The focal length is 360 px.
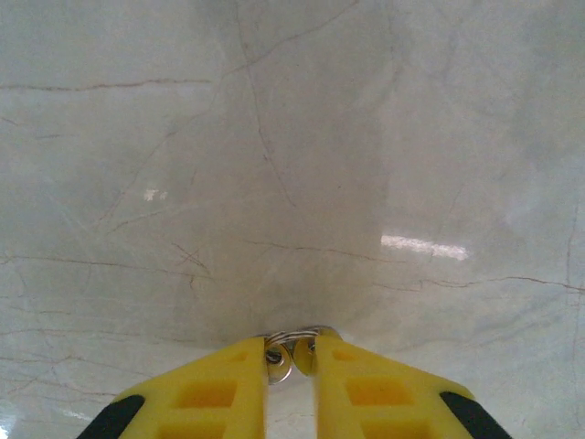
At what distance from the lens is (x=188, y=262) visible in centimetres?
8.2

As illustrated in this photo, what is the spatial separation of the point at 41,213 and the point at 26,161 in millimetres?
12

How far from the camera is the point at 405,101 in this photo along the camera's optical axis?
6.6 centimetres

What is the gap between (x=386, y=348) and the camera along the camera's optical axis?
0.319 feet

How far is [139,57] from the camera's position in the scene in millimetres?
62

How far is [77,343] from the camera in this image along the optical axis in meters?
0.094

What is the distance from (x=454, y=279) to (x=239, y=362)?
2.13 inches

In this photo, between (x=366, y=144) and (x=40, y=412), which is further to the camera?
(x=40, y=412)

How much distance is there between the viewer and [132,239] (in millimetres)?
79

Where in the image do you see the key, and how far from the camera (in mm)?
(281, 358), 97 mm

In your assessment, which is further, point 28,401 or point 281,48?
point 28,401

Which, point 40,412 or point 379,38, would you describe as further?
point 40,412

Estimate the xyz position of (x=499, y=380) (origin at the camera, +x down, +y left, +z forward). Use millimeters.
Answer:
(47, -63, 105)

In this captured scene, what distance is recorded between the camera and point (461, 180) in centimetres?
7.4

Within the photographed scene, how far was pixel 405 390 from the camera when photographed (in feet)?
0.220

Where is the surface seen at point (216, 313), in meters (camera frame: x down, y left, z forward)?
(0.023, 0.018, 0.090)

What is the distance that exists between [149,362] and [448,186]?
8.9 centimetres

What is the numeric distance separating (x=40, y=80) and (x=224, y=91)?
0.033 metres
